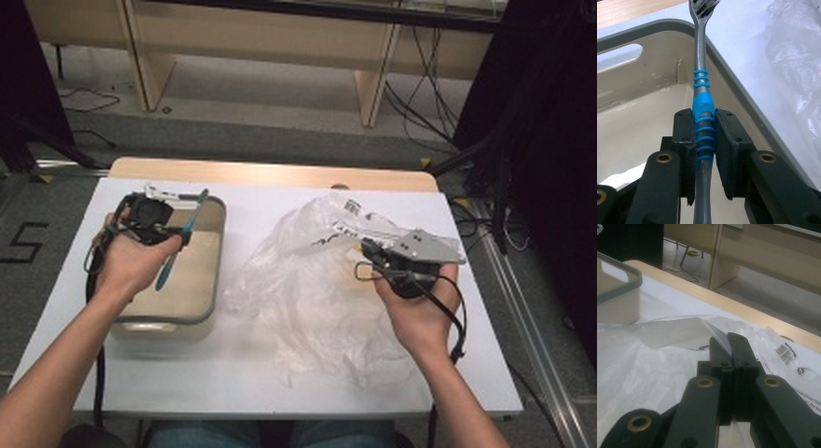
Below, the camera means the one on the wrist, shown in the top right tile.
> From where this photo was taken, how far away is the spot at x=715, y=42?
About 12.1 inches
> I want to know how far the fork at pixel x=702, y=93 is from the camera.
About 3.7 inches
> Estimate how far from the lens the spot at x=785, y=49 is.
About 12.0 inches
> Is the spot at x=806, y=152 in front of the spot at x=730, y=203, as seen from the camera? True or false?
False
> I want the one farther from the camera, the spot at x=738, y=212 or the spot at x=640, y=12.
The spot at x=640, y=12
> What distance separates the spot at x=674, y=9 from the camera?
About 13.2 inches
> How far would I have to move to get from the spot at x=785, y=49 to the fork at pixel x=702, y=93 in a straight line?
About 10.0 inches
